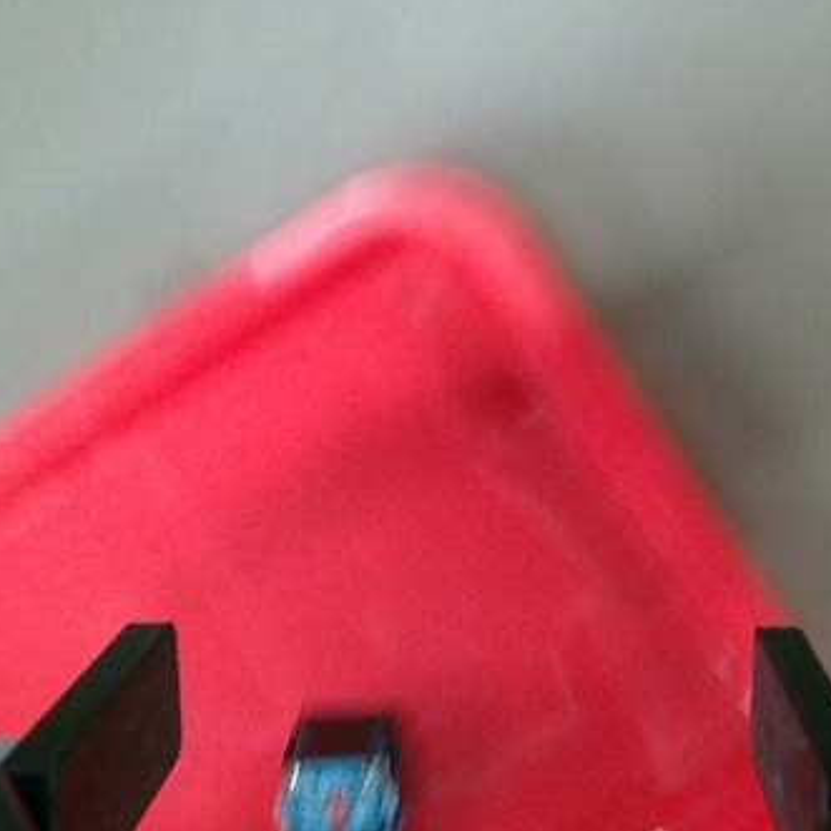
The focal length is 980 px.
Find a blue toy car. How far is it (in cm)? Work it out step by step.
Location: (337, 797)
Opposite edges: (282, 793), (400, 793)
Apparent span = 400 − 282 = 118 px
Physical span ≈ 3.6 cm
Distance from the camera = focal length × physical span ÷ apparent span = 980 × 3.6 ÷ 118 = 29.9 cm
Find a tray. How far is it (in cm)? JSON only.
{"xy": [222, 495], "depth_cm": 30.5}
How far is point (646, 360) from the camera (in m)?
0.302
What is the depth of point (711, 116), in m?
0.287
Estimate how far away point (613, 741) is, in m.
0.328
